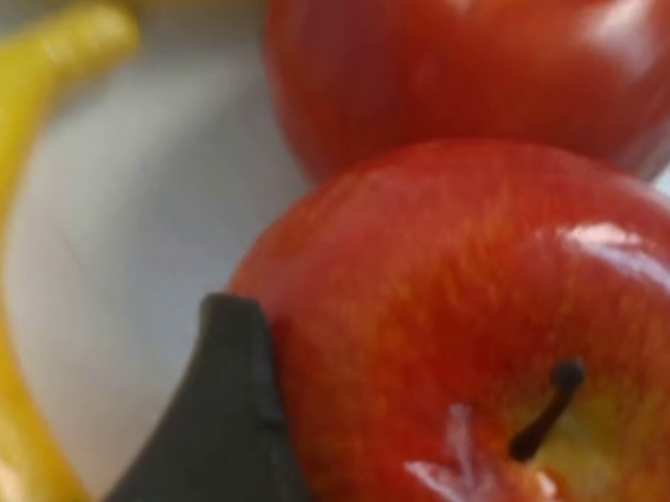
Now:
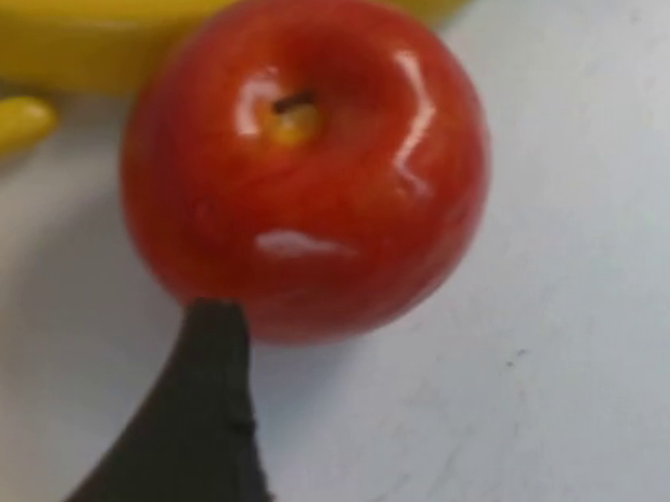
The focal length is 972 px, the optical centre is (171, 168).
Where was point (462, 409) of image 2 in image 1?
hidden
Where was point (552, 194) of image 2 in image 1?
out of view
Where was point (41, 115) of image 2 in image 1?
[123, 23]
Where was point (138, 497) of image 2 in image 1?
on the gripper
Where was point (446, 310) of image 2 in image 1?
hidden
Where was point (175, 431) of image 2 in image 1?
on the gripper
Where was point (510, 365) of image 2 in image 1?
out of view
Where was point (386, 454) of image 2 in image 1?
hidden
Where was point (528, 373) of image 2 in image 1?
out of view
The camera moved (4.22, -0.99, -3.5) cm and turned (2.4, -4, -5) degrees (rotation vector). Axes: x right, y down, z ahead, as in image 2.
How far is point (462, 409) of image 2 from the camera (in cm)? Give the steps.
Match in image 1: hidden, so can't triangulate
Depth by eye ≈ 23.4 cm
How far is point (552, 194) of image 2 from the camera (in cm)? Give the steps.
Match in image 1: out of view, so can't triangulate
Depth by eye ≈ 25.2 cm
